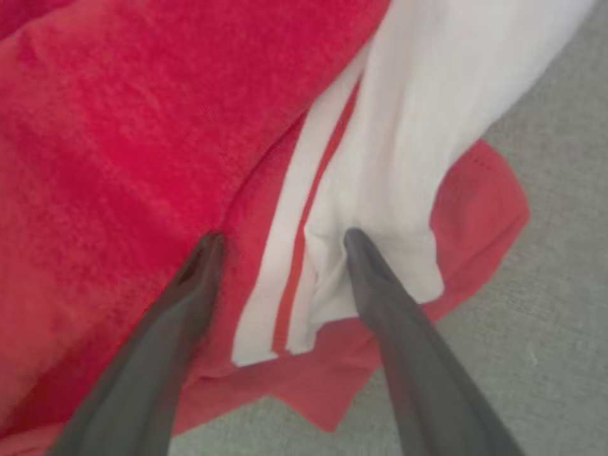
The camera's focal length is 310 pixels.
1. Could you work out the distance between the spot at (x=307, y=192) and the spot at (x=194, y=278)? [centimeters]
About 4.8 cm apart.
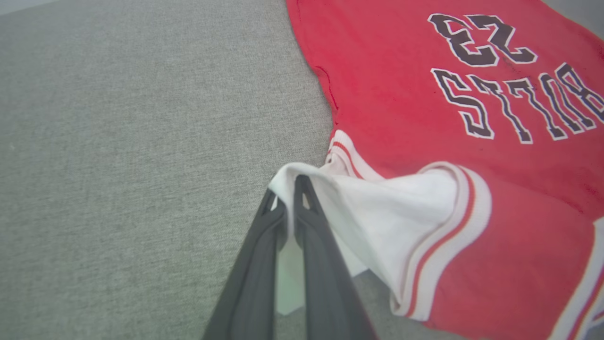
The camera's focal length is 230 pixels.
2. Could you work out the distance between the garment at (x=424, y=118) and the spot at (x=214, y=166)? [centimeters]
About 14.9 cm apart.
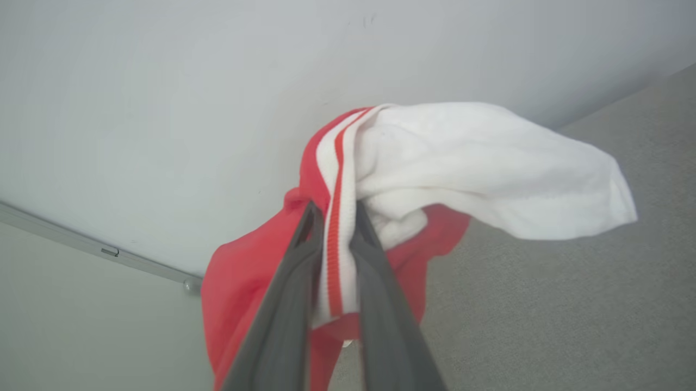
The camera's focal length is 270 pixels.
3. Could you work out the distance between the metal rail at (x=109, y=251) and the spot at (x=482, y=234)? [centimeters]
About 70.9 cm apart.
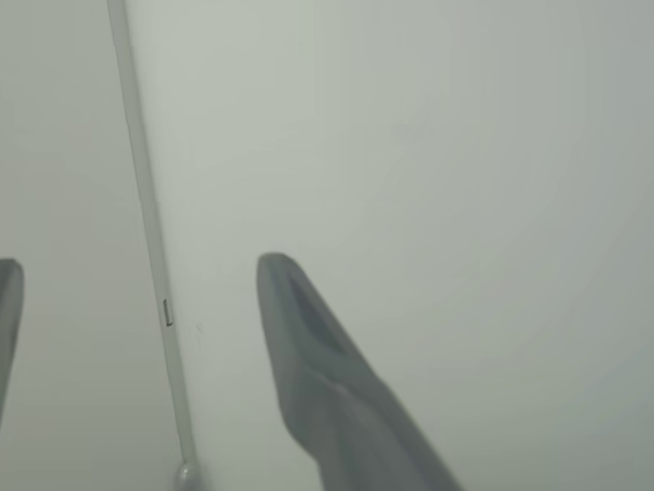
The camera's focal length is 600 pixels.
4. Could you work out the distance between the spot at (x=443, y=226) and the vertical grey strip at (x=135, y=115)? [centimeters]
About 36.1 cm apart.
